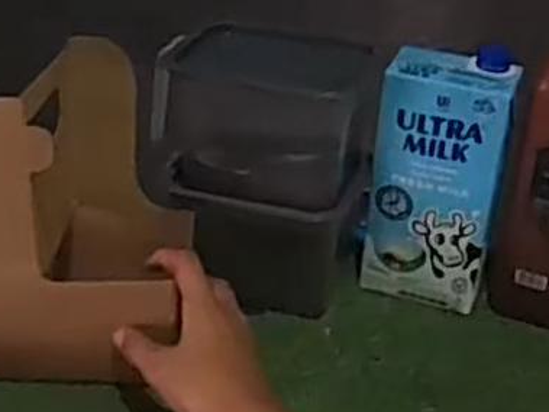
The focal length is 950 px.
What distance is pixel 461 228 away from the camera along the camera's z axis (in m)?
0.73

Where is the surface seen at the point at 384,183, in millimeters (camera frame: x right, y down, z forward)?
(86, -18, 736)

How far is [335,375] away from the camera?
26.92 inches

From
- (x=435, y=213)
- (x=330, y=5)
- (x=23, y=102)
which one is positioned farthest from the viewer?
(x=330, y=5)

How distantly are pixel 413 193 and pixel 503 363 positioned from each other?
0.492 feet

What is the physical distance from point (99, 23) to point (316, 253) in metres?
1.41

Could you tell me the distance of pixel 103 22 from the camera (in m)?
2.03

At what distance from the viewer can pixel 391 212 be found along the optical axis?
745 mm

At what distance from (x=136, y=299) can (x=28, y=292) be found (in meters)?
0.07

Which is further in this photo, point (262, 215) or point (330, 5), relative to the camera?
point (330, 5)

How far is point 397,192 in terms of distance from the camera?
28.95 inches

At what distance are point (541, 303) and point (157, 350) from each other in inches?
12.18

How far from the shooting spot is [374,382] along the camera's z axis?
2.249 feet

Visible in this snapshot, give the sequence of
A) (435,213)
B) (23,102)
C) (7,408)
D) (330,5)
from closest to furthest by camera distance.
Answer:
(23,102), (7,408), (435,213), (330,5)

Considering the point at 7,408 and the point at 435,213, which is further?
the point at 435,213

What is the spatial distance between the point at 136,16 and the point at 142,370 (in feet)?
4.94

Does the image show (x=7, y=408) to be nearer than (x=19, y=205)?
No

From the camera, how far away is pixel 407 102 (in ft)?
2.29

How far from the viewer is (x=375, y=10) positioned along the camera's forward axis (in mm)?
1792

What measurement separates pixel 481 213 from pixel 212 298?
230 millimetres

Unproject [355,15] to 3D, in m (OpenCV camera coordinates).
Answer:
(0.156, -0.365, 1.807)

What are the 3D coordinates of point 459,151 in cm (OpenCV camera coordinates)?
(13.8, -4.0, 70.1)

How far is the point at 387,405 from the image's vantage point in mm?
665
